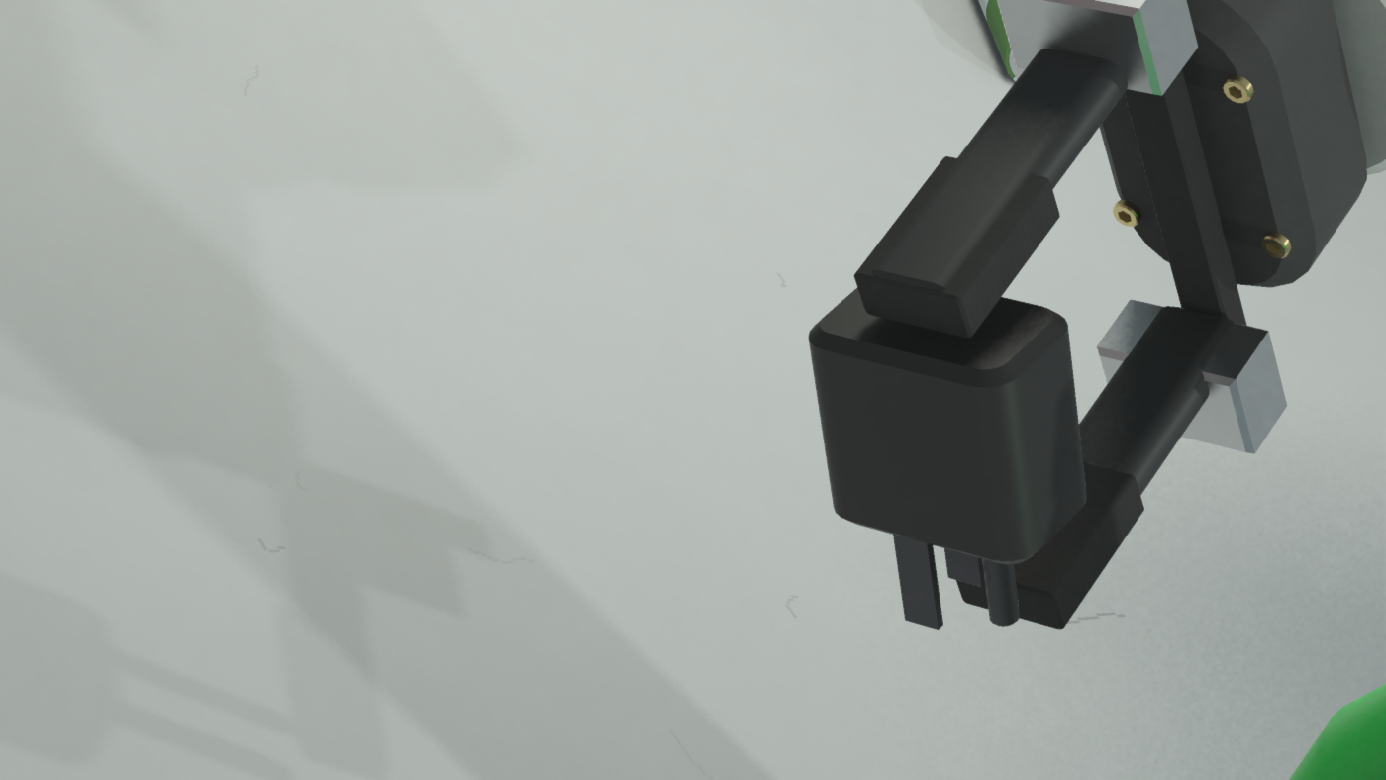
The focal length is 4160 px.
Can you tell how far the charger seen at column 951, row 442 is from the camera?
622 mm.

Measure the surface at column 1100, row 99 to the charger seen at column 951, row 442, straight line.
60 mm.

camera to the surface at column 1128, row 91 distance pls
667 mm.

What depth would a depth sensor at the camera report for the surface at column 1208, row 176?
680 mm.

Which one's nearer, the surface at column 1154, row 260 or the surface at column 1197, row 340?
The surface at column 1197, row 340.

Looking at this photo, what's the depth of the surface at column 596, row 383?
807 mm.

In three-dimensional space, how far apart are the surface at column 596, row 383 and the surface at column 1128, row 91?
172 mm.

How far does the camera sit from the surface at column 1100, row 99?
638 mm.

